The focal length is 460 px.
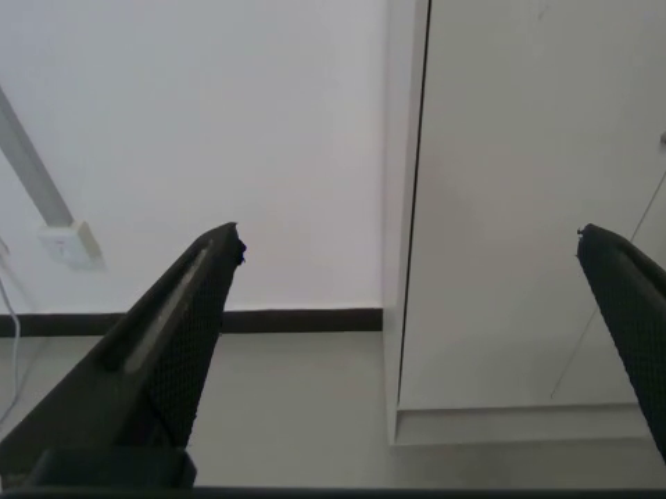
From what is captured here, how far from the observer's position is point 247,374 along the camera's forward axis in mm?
795

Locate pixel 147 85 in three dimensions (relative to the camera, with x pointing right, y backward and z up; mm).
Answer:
(-230, -577, 205)

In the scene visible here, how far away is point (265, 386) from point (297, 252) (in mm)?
242

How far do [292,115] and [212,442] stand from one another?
518mm

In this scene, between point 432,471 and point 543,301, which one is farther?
point 432,471

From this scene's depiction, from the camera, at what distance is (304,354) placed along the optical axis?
0.814m

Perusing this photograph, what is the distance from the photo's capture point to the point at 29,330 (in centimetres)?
85.8

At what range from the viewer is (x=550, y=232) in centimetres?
40.1

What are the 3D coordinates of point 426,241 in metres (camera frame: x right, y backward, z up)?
(0.086, -0.407, 0.007)

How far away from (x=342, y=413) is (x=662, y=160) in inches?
23.07

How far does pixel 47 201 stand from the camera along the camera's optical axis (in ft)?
2.211

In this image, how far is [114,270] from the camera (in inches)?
30.25

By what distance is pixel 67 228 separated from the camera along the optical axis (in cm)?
69.7

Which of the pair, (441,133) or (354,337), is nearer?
(441,133)

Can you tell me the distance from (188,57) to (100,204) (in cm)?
26.9

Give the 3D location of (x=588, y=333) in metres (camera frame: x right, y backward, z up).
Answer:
(0.305, -0.502, -0.100)

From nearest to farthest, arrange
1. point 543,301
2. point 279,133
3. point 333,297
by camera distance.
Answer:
point 543,301 < point 279,133 < point 333,297

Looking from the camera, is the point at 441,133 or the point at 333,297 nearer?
the point at 441,133

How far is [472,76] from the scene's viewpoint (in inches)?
12.14

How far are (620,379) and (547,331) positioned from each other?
18.1cm

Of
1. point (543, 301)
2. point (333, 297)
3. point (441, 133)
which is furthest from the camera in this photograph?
point (333, 297)

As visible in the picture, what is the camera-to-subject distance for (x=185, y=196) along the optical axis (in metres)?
0.674

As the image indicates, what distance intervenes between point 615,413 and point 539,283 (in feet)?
1.393
